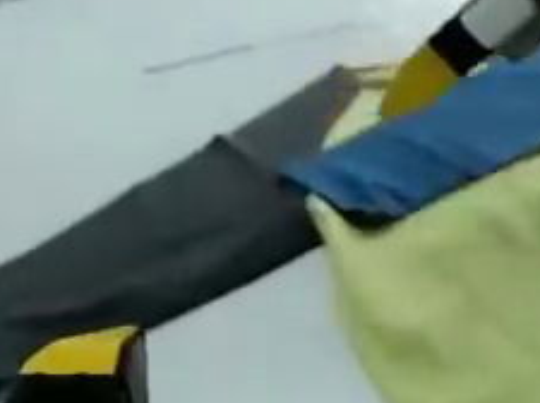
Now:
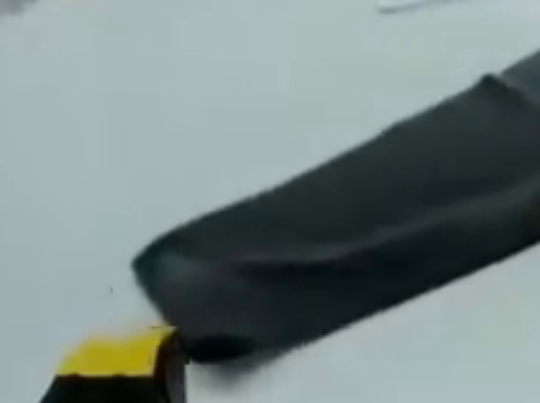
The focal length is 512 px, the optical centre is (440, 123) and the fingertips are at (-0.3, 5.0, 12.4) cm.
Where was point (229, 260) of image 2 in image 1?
[2, 311]
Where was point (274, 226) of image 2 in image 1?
[38, 279]
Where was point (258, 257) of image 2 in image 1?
[24, 308]
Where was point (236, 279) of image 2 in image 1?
[7, 328]
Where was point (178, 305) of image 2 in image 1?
out of view
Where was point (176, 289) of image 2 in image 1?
out of view
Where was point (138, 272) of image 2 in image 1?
out of view
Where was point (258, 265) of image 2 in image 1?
[23, 315]
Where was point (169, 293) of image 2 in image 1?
out of view
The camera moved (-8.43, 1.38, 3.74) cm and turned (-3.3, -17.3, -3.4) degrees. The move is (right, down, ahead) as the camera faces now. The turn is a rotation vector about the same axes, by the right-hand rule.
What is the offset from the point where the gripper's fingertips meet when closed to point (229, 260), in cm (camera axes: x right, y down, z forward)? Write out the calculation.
Same point in image 1: (2, 311)
Lens distortion: too large to triangulate
Depth by eye: about 22.3 cm
Right of the camera: about -10.1 cm
Down from the camera: about 6.5 cm
From the fingertips = (right, down, depth) - fingertips = (-10.1, 6.5, 22.3) - (-0.3, 5.0, 12.4) = (-9.8, 1.5, 9.9) cm
Between the fingers? no
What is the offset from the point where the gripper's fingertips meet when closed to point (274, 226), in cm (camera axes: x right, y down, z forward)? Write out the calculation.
Same point in image 1: (38, 279)
Lens distortion: too large to triangulate
Depth by eye: about 24.6 cm
Right of the camera: about -8.4 cm
Down from the camera: about 5.2 cm
From the fingertips = (right, down, depth) - fingertips = (-8.4, 5.2, 24.6) - (-0.3, 5.0, 12.4) = (-8.1, 0.2, 12.2) cm
Between the fingers? no
